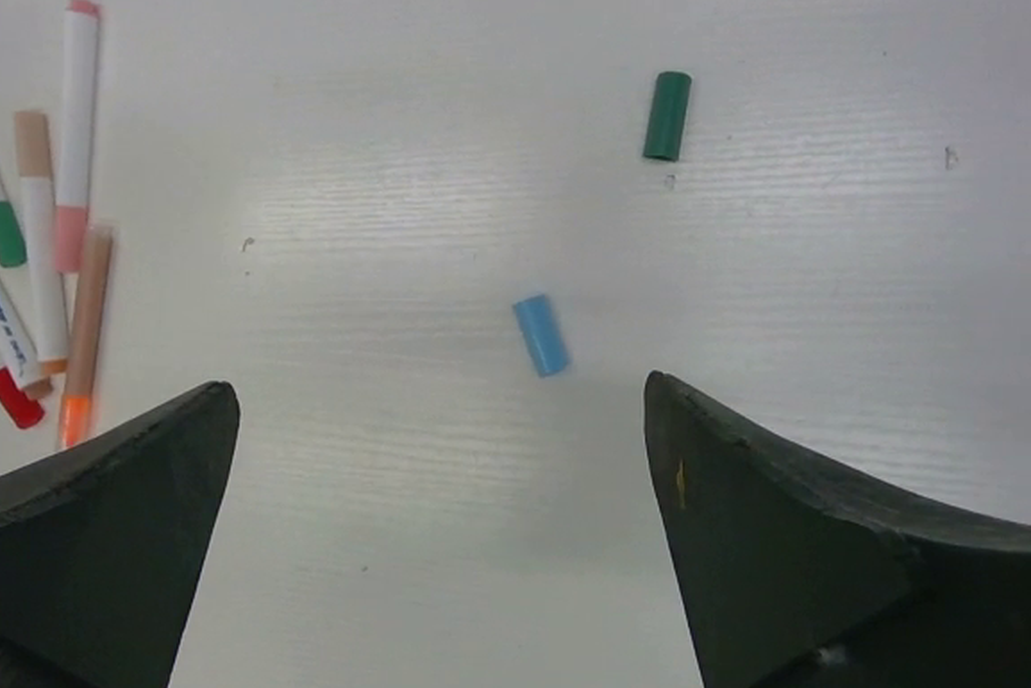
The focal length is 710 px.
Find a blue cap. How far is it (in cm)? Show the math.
Pixel: (544, 335)
Endpoints: (528, 297), (556, 374)
Size in the image = sqrt((556 - 528)**2 + (374 - 297)**2) = 82 px
True size ~ 3.1 cm
Distance from the camera = focal length * true size / size in the image = 710 * 3.1 / 82 = 26.8 cm
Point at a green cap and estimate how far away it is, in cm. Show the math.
Pixel: (669, 113)
Endpoints: (659, 159), (675, 71)
Size in the image = sqrt((675 - 659)**2 + (159 - 71)**2) = 89 px
True size ~ 3.2 cm
Distance from the camera = focal length * true size / size in the image = 710 * 3.2 / 89 = 25.5 cm
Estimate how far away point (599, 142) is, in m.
0.266
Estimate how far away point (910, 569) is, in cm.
6.1
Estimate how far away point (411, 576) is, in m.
0.297
